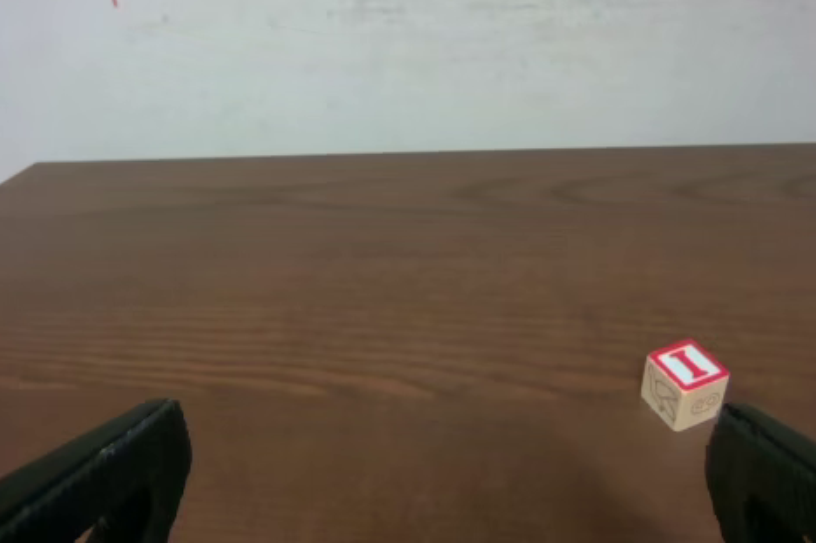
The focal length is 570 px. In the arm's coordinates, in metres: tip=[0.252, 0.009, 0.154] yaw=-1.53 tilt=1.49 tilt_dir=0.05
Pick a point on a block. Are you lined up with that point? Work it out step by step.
Block: pixel (685, 379)
Where the gripper would land if lowered straight down: below the picture
Error right in the picture ≈ 0.113 m
Error up in the picture ≈ 0.140 m
Picture right, in the arm's axes = (cos(yaw), sin(yaw)) = (cos(-1.53), sin(-1.53)) = (0.041, -0.999)
Picture up, in the arm's axes = (-sin(yaw), cos(yaw)) = (0.999, 0.041)
Move = error right × picture right + error up × picture up = 0.113 × (0.041, -0.999) + 0.140 × (0.999, 0.041) = (0.144, -0.107) m
Goal = tip + move = (0.252, 0.009) + (0.144, -0.107) = (0.396, -0.098) m
Distance to move = √(0.144² + (-0.107)²) = 0.179 m
Lined up (within 0.02 m)? 0.179 ≥ 0.02, so no
